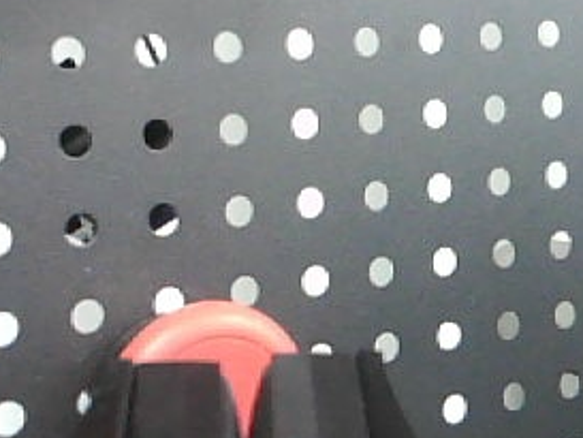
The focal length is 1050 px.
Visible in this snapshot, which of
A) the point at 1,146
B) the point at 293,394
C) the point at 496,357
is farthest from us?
the point at 496,357

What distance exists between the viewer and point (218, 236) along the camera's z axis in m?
0.197

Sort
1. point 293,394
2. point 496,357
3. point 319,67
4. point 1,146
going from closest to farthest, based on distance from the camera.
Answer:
point 293,394 → point 1,146 → point 319,67 → point 496,357

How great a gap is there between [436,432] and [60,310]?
85 mm

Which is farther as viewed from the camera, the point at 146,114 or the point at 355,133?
the point at 355,133

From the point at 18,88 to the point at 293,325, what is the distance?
7.0 cm

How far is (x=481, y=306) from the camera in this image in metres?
0.226

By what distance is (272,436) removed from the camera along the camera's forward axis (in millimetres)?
98

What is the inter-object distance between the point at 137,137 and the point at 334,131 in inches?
1.60

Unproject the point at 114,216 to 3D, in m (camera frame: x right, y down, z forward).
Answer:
(-0.032, 0.000, 0.187)

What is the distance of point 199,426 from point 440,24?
13.5 centimetres

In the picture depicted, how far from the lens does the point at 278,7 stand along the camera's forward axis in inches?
7.83

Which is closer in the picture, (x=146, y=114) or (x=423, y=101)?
(x=146, y=114)

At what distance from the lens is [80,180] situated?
184mm

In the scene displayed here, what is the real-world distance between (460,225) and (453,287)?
0.013 m

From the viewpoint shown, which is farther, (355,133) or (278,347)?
(355,133)

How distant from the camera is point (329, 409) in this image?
0.103 metres

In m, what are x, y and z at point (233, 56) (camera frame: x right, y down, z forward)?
(-0.011, -0.030, 0.196)

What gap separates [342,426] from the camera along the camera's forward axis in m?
0.101

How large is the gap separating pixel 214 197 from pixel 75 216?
2.6cm

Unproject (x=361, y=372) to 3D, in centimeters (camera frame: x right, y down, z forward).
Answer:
(0.7, 1.6, 11.0)

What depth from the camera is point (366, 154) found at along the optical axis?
0.690 feet

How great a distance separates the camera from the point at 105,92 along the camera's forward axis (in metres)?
0.185
